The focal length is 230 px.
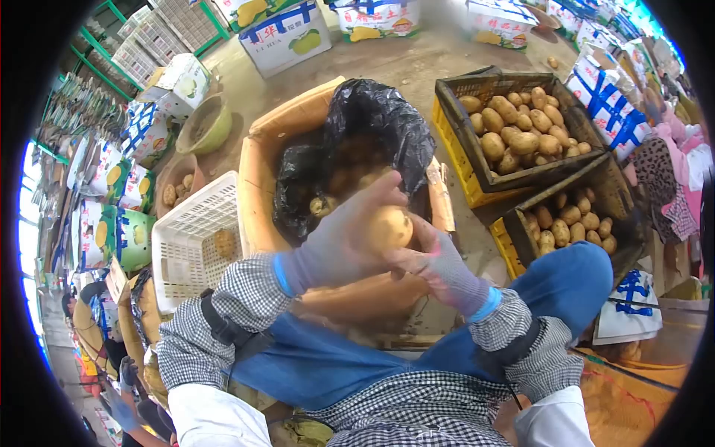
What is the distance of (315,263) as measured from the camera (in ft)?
0.790

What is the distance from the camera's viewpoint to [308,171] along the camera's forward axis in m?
0.605

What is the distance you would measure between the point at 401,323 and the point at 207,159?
1.279m

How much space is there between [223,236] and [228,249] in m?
0.055

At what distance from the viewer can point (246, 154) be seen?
503 millimetres

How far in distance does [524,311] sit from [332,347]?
0.334 metres

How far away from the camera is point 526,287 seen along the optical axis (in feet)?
1.019

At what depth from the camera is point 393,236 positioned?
0.244 metres

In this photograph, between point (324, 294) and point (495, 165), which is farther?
point (495, 165)

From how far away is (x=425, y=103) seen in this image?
3.053ft

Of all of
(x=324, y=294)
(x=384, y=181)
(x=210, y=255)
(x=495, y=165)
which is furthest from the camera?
(x=210, y=255)

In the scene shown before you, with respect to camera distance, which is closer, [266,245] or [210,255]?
[266,245]

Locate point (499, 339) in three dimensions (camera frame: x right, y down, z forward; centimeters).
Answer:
(15.7, 14.2, 22.2)

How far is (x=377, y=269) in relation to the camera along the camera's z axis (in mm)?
252

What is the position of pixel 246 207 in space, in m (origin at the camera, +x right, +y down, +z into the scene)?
(-0.279, -0.035, 0.461)

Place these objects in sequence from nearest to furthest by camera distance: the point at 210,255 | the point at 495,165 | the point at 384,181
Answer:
the point at 384,181 < the point at 495,165 < the point at 210,255

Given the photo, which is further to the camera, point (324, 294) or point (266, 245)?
point (266, 245)

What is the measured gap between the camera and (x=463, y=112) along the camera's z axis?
59.7 cm

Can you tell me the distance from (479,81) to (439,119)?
8.82 inches

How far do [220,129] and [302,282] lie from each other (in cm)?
109.0

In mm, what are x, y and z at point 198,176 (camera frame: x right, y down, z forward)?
(-810, -221, 837)

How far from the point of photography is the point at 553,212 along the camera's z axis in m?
0.649

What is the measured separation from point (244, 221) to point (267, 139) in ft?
0.834
